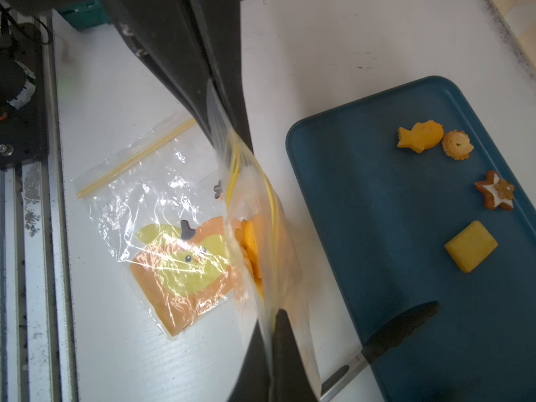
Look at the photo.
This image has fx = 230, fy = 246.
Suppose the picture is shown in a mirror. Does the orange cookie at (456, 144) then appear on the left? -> Yes.
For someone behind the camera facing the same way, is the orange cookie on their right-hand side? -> Yes.
